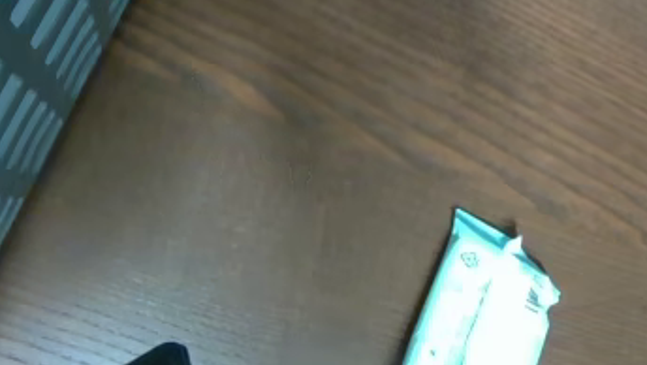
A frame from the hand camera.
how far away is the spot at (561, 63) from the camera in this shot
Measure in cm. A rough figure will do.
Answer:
38
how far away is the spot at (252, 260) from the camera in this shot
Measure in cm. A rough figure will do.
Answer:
34
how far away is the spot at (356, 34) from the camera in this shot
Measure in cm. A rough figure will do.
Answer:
36
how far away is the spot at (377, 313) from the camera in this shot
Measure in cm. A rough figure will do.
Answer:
35
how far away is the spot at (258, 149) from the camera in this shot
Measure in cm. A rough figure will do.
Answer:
35
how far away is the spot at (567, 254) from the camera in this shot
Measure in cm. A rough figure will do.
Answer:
37
